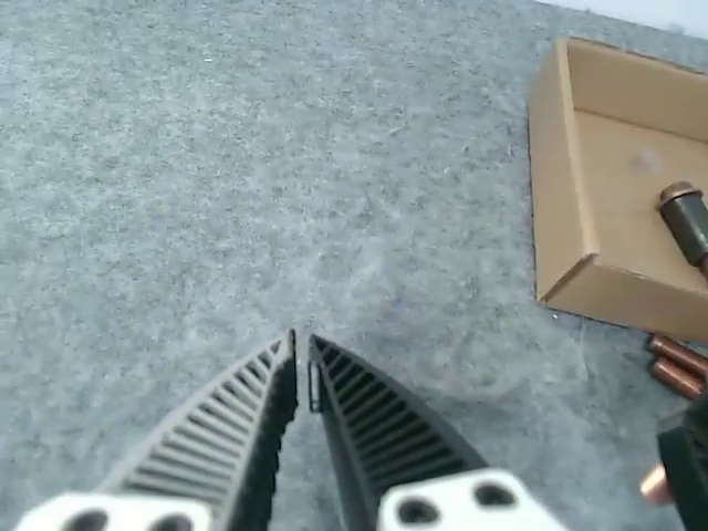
distance camera the spot at pixel (x=622, y=376)
(Unit: millimetres)
204

How far into the scene is the carpet @ (x=222, y=166), counting from the camera, in millimetres?
236

Quick check: how far is the carpet @ (x=222, y=166) from the spot at pixel (x=402, y=419), in millimetres?
176

